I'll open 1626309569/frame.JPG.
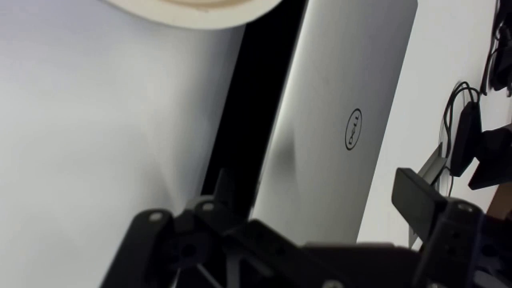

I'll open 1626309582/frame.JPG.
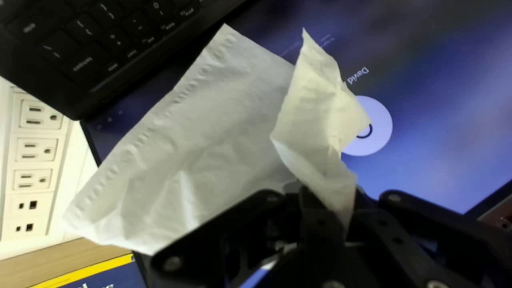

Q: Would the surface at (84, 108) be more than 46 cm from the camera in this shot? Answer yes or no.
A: No
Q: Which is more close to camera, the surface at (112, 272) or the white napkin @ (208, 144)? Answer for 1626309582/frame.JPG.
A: The white napkin @ (208, 144)
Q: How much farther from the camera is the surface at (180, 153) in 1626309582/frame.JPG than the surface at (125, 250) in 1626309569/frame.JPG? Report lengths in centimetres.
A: 11.1 cm
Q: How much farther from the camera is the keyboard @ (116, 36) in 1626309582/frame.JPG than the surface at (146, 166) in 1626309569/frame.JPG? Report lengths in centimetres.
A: 5.0 cm
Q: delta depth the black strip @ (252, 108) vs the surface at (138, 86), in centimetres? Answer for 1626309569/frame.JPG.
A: 3.8 cm
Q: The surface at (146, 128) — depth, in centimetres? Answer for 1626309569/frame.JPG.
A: 15.5 cm
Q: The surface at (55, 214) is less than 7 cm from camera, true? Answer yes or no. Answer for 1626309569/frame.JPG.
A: No
